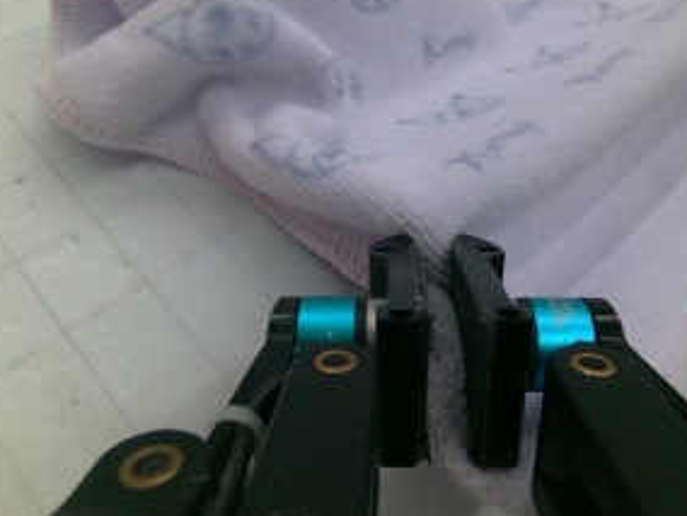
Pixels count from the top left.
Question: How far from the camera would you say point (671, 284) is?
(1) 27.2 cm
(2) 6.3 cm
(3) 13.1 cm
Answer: (3)

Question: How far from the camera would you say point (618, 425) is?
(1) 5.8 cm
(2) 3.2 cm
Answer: (1)

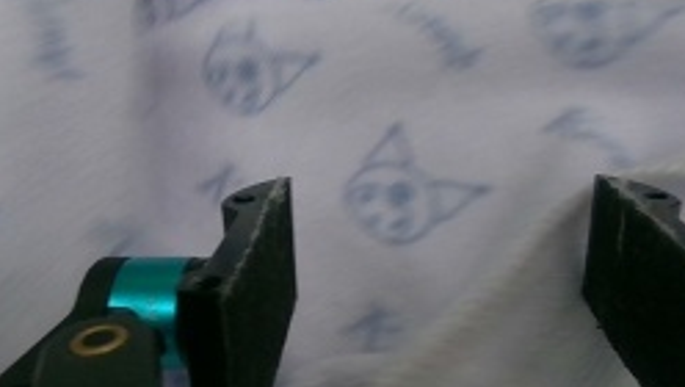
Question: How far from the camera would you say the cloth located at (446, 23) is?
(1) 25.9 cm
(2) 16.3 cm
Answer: (2)

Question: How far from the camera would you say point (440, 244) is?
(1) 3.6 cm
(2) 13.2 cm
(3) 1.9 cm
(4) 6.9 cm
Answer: (2)

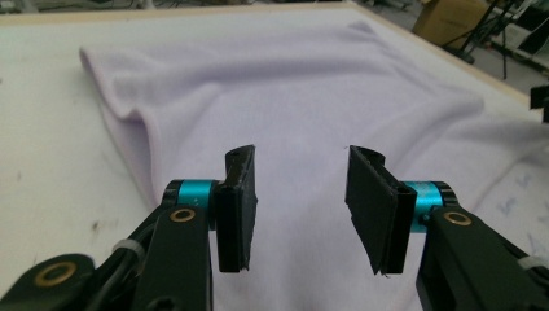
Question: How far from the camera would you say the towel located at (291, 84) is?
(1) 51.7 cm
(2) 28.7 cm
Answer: (2)

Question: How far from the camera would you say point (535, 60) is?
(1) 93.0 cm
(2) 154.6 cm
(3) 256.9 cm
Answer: (3)

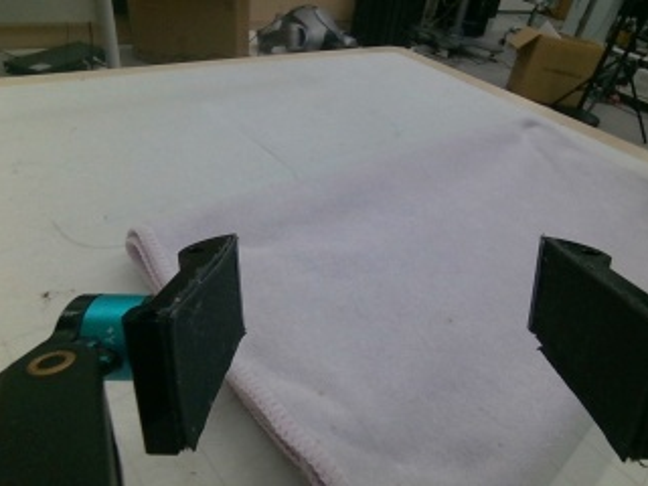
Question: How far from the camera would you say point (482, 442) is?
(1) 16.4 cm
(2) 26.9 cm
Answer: (1)

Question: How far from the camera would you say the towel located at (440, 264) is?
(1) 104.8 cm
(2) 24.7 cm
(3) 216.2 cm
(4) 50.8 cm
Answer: (2)

